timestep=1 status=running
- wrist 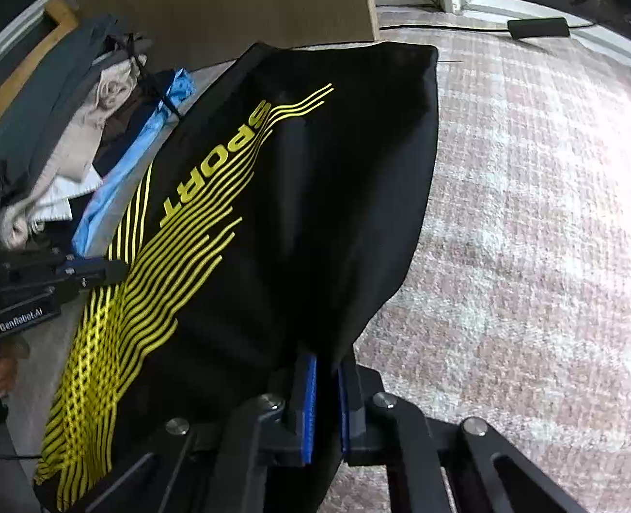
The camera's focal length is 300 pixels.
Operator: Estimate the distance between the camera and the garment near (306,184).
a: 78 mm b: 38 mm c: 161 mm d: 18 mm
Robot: c
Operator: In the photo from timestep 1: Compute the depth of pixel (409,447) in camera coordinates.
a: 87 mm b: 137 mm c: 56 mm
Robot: c
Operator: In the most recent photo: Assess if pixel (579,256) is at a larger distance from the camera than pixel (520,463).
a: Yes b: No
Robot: a
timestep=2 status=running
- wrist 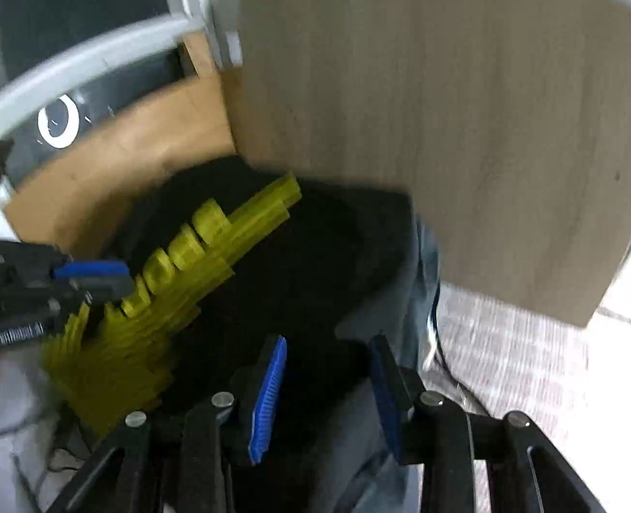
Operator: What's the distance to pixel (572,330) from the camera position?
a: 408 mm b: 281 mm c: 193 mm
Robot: b
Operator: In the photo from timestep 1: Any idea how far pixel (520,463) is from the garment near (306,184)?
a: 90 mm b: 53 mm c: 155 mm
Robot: c
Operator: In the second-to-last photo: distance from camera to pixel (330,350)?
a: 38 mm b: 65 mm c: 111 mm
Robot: c
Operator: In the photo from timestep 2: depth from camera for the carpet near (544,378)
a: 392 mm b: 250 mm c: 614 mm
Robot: b
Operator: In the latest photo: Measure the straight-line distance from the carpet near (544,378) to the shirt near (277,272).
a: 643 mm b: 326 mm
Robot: b
